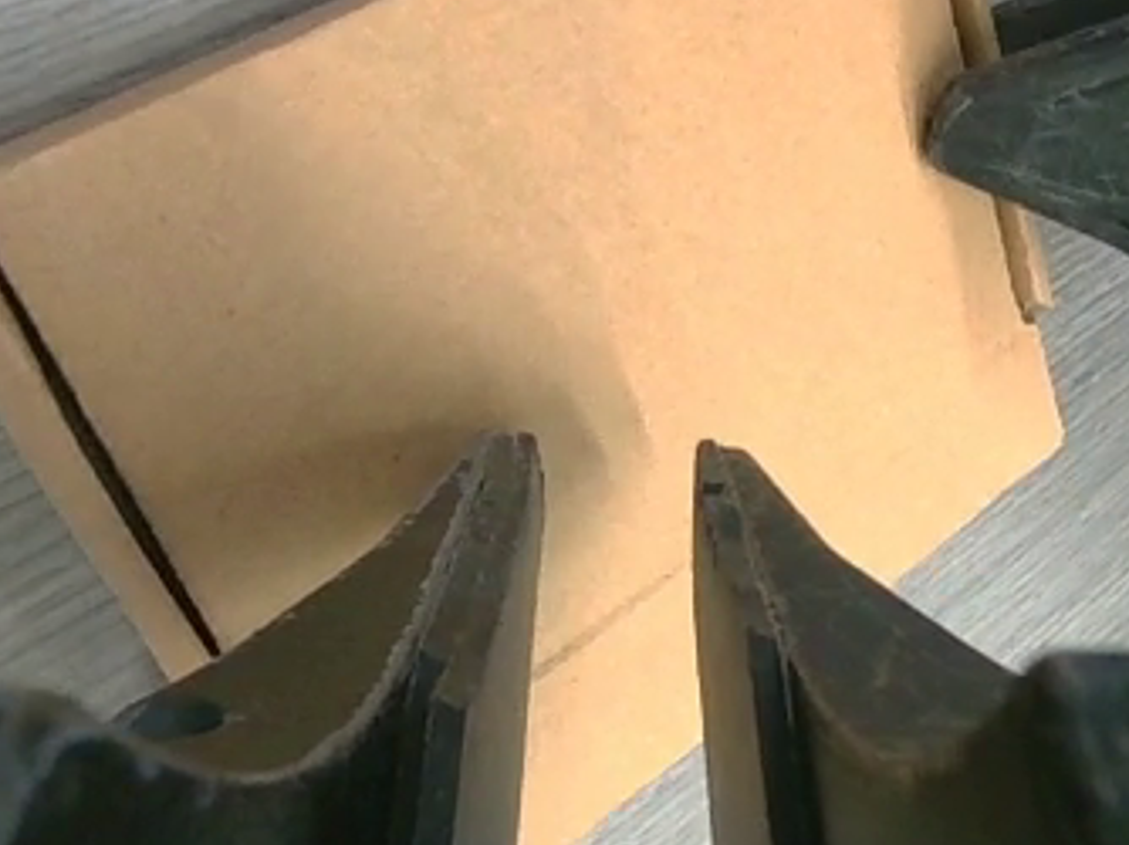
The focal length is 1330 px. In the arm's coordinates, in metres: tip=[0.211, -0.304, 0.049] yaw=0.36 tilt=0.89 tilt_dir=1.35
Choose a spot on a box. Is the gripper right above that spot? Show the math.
Box: pixel (586, 187)
Spot straight below the gripper: (556, 444)
Gap right in the image ≈ 0.004 m
Gap up in the image ≈ 0.031 m
Image right, in the arm's axes = (cos(yaw), sin(yaw)) = (cos(0.36), sin(0.36)) = (0.936, 0.352)
Image up, in the arm's axes = (-sin(yaw), cos(yaw)) = (-0.352, 0.936)
Move = gap right * image right + gap up * image up = 0.004 * (0.936, 0.352) + 0.031 * (-0.352, 0.936) = (-0.007, 0.030) m
New position = tip + move = (0.211, -0.304) + (-0.007, 0.030) = (0.204, -0.274) m
Length of the move = sqrt((-0.007)^2 + 0.030^2) = 0.031 m
Lined up (within 0.02 m)? 0.031 >= 0.02, so no
